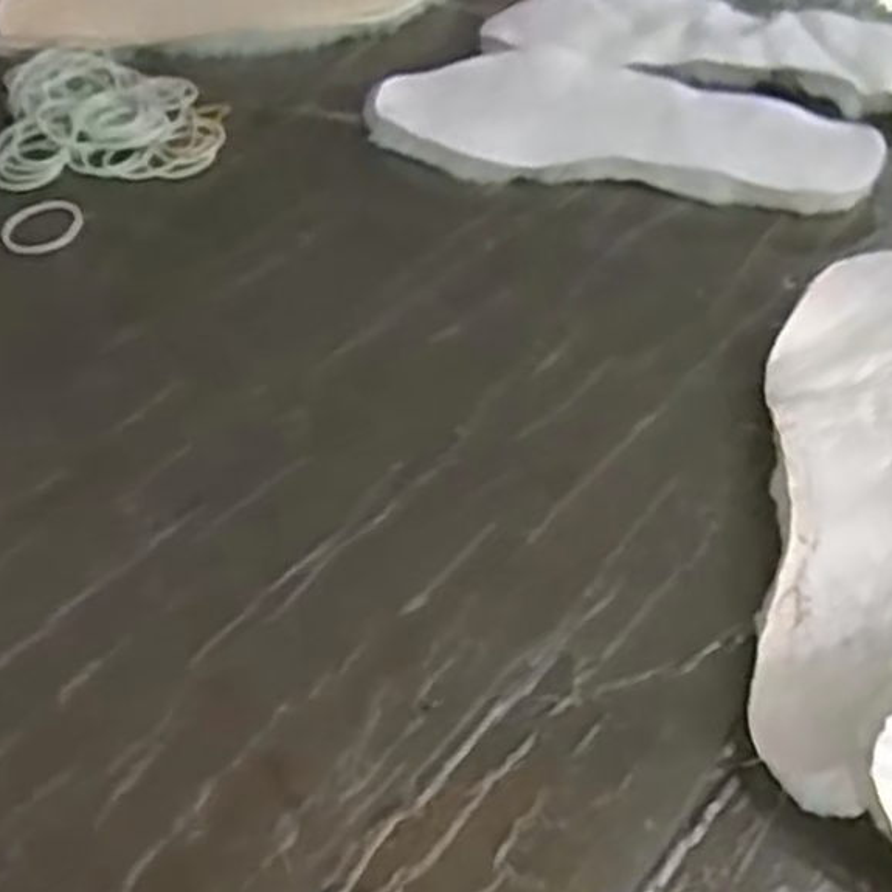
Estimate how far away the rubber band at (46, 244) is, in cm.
61.9
